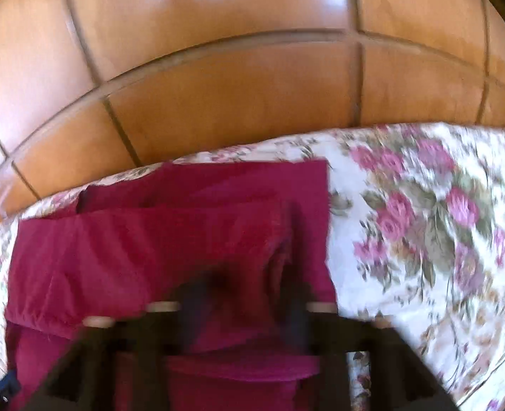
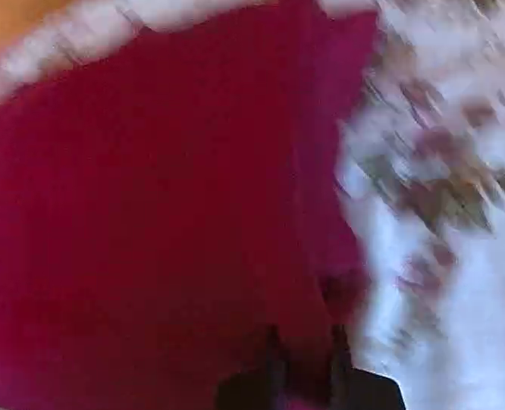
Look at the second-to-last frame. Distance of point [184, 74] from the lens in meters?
0.253 metres.
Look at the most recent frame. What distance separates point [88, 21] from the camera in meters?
0.417 metres.
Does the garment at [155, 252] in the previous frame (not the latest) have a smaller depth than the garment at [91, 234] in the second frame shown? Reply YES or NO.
YES.
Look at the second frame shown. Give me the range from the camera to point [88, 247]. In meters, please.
0.204 metres.
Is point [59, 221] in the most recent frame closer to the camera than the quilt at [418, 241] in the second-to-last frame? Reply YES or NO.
NO.
